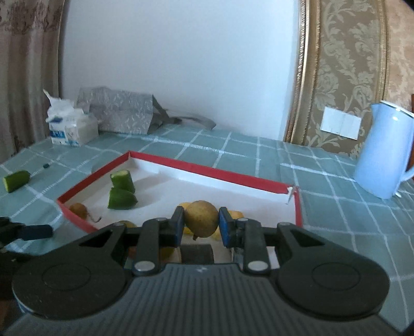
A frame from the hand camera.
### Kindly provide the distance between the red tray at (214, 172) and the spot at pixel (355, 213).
293 mm

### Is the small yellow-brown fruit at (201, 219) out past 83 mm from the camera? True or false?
True

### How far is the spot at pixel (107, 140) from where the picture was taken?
492 mm

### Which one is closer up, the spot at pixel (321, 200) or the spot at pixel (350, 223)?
The spot at pixel (350, 223)

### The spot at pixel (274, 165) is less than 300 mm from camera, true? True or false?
False

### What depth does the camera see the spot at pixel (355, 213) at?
279 mm

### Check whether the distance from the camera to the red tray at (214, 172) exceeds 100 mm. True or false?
True

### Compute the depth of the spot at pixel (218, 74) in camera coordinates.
695 mm

